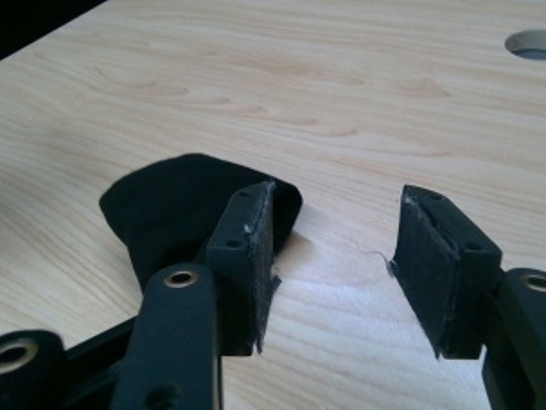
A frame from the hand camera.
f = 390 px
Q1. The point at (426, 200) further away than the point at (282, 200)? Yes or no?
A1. No.

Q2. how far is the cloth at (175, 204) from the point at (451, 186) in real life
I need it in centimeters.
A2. Roughly 15.7 centimetres.

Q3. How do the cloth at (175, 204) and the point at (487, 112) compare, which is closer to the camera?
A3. The cloth at (175, 204).

